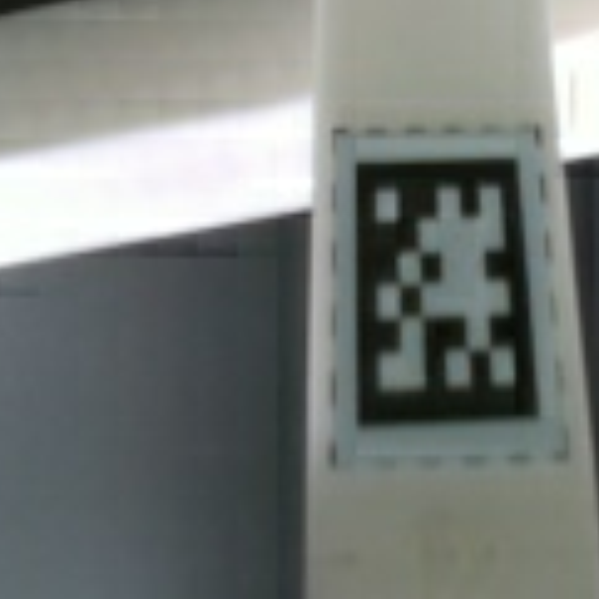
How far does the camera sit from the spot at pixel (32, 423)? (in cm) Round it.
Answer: Close to 29 cm.
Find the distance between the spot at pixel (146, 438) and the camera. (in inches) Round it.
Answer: Somewhere near 12 in.
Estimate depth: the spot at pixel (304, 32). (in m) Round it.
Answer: The camera is 0.18 m from the spot at pixel (304, 32).
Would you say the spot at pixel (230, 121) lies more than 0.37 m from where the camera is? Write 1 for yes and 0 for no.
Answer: 0
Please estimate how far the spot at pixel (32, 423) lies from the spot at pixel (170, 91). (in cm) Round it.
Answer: Approximately 14 cm.
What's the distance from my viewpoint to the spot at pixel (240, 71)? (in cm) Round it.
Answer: Roughly 18 cm.
